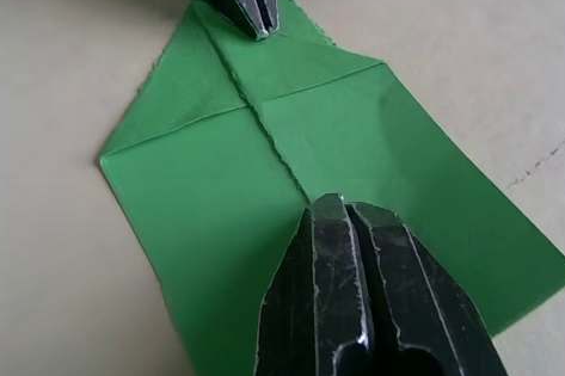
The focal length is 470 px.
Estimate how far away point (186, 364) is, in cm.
8.5
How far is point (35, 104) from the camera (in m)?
0.11
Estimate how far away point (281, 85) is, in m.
0.12
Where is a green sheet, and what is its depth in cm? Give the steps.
Position in the image: (241, 129)
Endpoints: (177, 329), (420, 106)
Size in the image = sqrt((420 - 177)**2 + (329 - 106)**2) = 330 px
Actual size ~ 7.7 cm
Distance = focal length * actual size / size in the image = 470 * 7.7 / 330 = 11.0 cm
